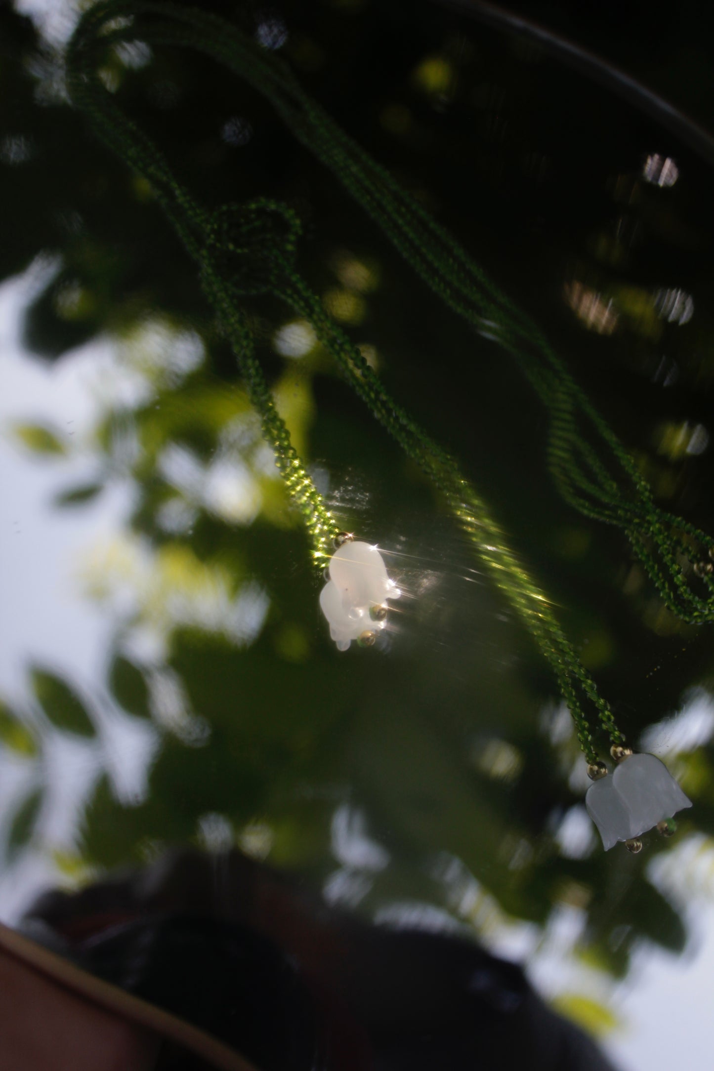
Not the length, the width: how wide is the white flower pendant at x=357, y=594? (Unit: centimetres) 1.1 centimeters
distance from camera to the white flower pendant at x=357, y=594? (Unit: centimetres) 14.2 centimeters
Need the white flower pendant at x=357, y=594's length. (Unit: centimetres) 1.5 centimeters
